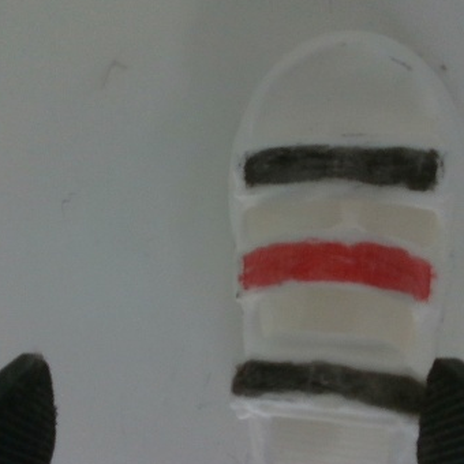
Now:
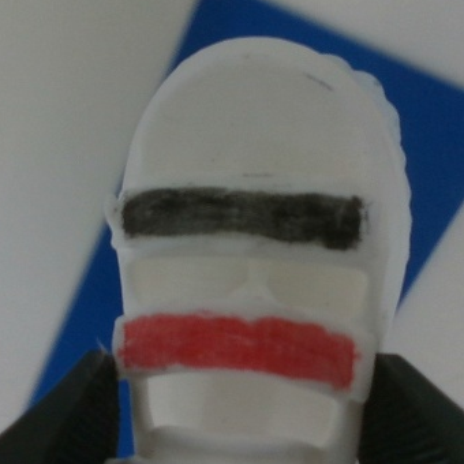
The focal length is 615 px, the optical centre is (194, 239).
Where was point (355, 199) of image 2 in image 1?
moved
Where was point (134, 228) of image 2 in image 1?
moved
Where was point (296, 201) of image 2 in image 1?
moved
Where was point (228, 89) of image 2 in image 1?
moved
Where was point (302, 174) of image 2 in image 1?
moved
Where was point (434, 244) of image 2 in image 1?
out of view
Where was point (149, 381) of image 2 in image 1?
moved
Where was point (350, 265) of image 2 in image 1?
moved
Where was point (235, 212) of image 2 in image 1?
moved
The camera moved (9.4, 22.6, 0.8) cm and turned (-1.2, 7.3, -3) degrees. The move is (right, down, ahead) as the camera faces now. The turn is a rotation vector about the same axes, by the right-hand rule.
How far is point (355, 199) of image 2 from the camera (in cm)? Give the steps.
Match in image 1: it moved, so can't triangulate
Depth ≈ 9.7 cm
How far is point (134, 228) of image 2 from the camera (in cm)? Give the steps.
Match in image 1: it moved, so can't triangulate
Depth ≈ 10.0 cm
